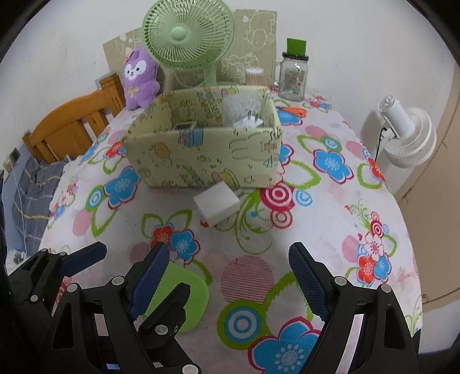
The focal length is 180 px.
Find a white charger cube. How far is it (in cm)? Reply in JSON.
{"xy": [218, 203], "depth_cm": 21.1}
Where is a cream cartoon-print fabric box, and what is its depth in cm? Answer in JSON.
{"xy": [210, 153], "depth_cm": 19.5}
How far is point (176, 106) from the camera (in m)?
0.292
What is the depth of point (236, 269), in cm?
18.6
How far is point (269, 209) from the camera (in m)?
0.228
